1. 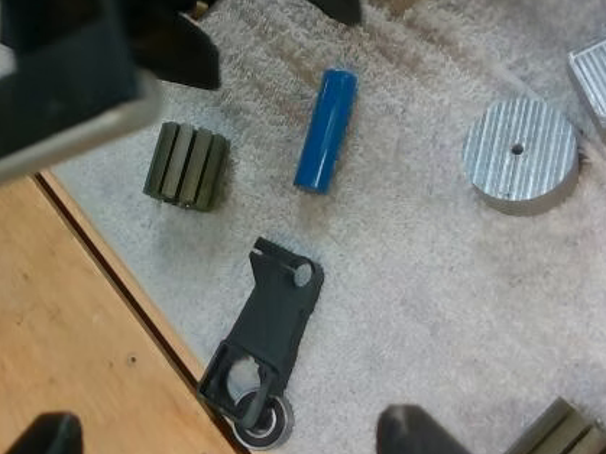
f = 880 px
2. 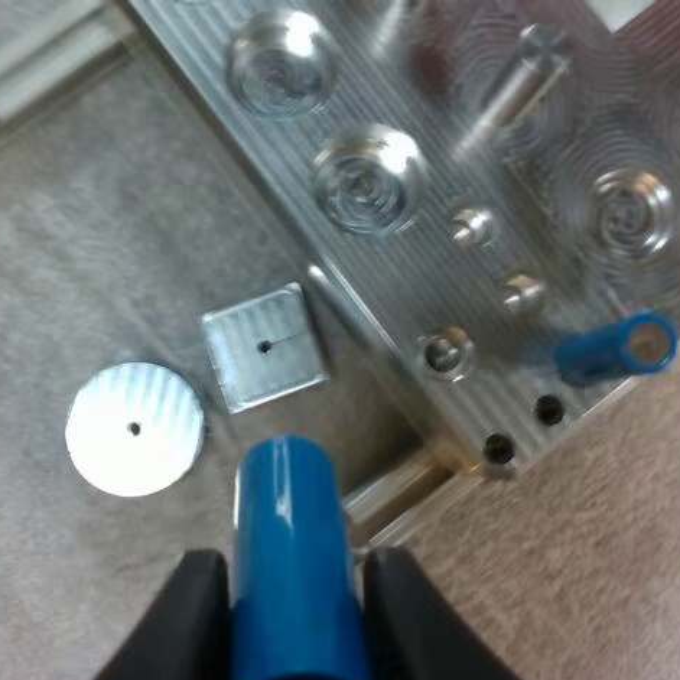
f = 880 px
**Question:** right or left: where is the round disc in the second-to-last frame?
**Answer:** right

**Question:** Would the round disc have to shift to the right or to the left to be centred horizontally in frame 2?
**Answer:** right

